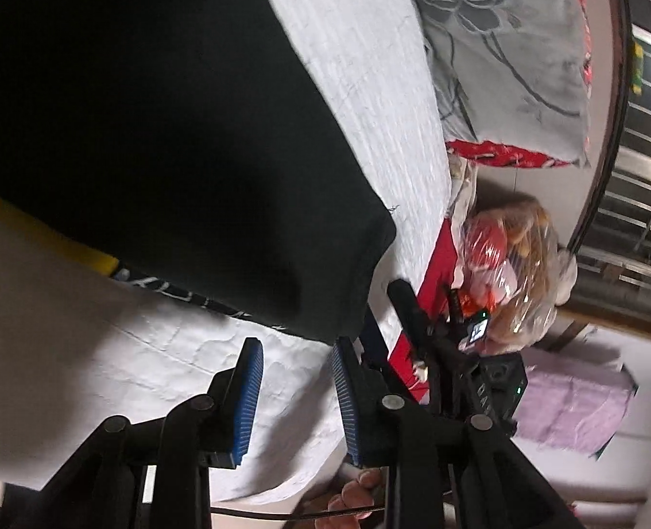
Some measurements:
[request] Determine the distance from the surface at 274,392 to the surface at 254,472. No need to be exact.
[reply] 8 cm
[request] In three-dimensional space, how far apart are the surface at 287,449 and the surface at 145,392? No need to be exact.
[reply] 17 cm
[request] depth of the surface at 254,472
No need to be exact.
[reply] 19 cm
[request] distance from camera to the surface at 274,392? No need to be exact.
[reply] 19 cm
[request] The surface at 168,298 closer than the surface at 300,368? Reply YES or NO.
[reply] YES
